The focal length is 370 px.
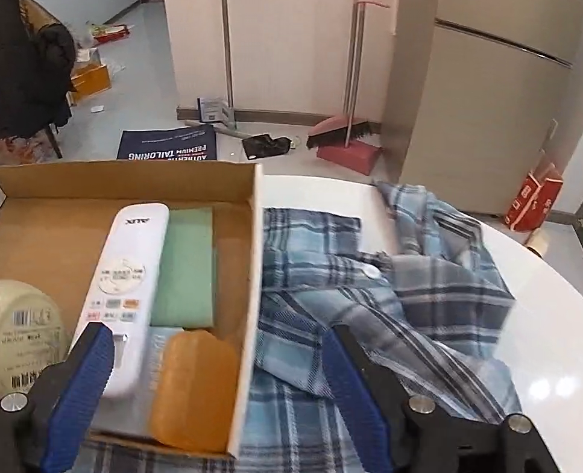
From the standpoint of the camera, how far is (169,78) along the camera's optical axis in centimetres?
195.6

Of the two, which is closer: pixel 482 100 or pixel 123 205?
pixel 123 205

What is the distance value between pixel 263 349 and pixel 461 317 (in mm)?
121

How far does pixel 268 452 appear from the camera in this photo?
172mm

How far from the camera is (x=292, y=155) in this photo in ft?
4.906

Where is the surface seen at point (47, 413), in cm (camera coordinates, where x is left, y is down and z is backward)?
(5.1, 4.0, -6.1)

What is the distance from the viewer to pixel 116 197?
26.2 centimetres

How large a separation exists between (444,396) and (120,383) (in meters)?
0.153

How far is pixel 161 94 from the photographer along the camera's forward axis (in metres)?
1.820

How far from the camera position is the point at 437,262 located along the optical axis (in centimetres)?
22.9

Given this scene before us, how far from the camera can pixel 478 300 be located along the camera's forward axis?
0.678ft

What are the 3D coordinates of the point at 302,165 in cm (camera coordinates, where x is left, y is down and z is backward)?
(-5.0, -28.1, -146.2)

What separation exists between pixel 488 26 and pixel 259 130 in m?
1.068

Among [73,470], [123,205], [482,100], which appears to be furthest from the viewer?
[482,100]

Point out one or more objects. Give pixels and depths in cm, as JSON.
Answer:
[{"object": "orange block", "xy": [195, 391], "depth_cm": 15.5}, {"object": "cardboard box", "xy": [255, 252], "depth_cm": 19.8}, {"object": "white remote", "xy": [123, 300], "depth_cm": 18.2}, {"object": "cream round jar", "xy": [2, 340], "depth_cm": 12.8}, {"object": "plaid shirt", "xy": [337, 288], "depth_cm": 22.4}]

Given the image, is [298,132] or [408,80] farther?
[298,132]

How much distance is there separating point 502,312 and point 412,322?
0.062 m

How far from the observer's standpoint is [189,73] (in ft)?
4.851
